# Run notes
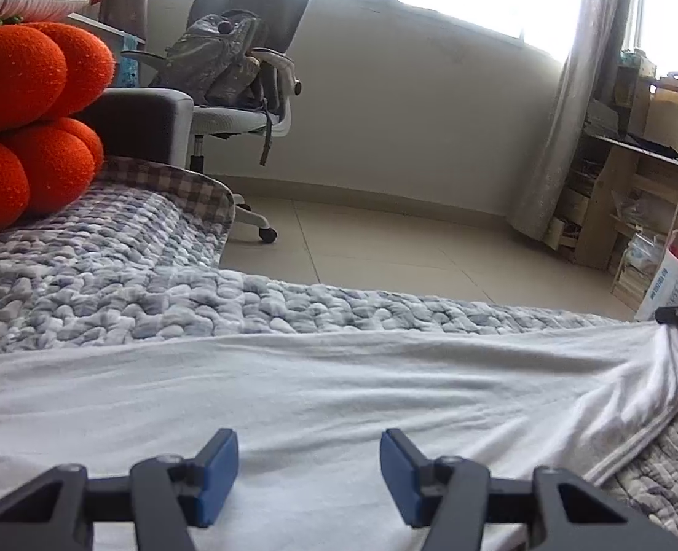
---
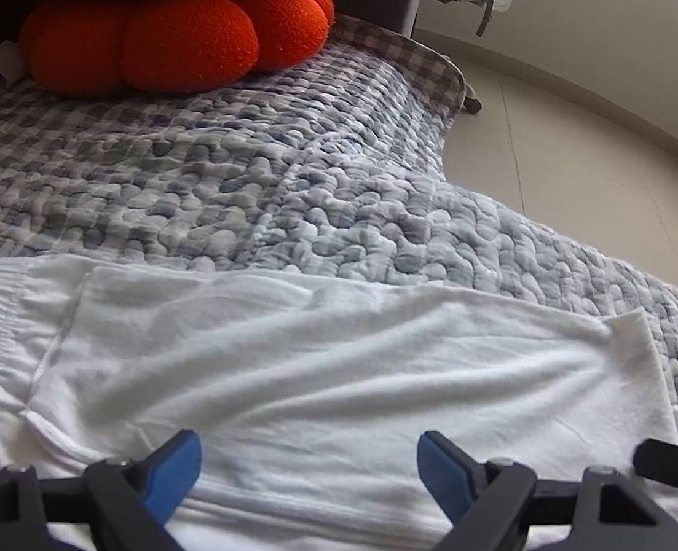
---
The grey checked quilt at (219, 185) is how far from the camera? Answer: Roughly 303 millimetres from the viewpoint.
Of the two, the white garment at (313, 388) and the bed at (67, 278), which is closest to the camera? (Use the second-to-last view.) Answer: It looks like the white garment is nearer.
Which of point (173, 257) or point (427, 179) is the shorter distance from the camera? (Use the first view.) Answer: That would be point (173, 257).
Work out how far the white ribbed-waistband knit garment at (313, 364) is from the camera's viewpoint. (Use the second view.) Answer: Maybe 179 millimetres.
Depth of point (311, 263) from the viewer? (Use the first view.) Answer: I'd estimate 1512 millimetres.
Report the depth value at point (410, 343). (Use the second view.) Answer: 195 millimetres.
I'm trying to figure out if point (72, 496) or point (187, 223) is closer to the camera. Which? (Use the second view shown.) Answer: Point (72, 496) is nearer the lens.
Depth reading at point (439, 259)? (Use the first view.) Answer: Looks like 1801 millimetres.
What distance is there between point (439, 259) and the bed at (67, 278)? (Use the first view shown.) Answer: Straight line: 1636 millimetres.
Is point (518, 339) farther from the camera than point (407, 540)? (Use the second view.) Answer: Yep
